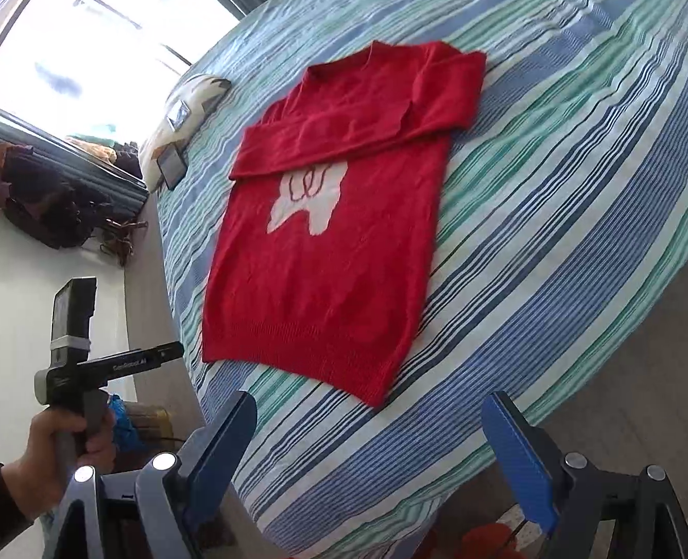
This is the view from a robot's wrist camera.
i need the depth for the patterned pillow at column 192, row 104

Approximately 0.740 m

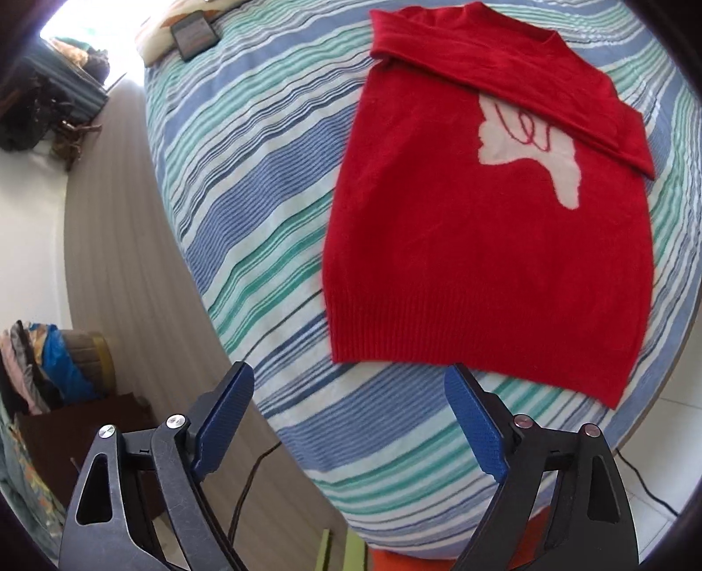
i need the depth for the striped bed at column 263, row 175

Approximately 0.210 m

